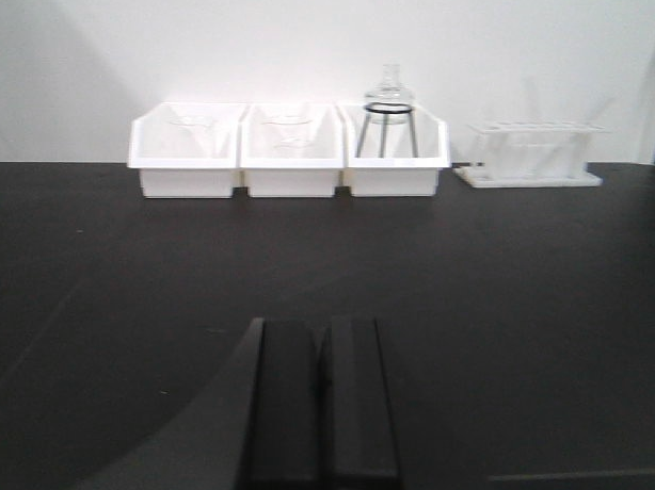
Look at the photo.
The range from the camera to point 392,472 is 73 mm.
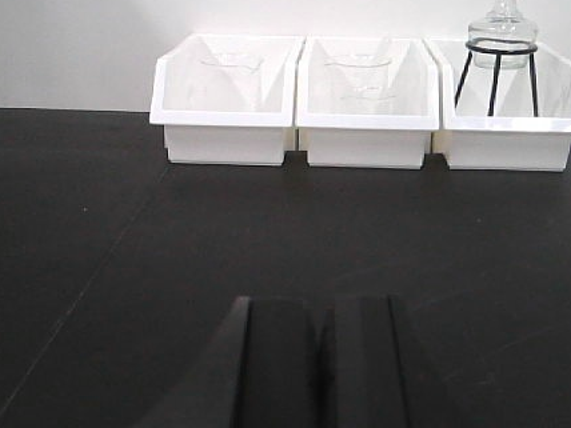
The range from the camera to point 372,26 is 841 mm.
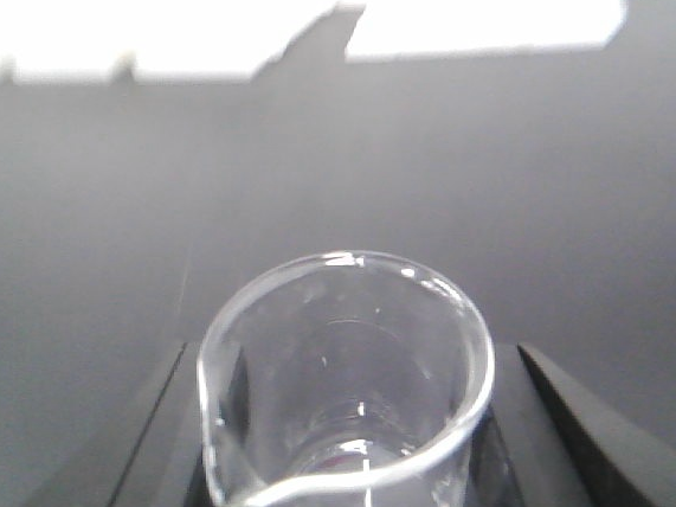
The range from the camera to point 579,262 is 263 mm.
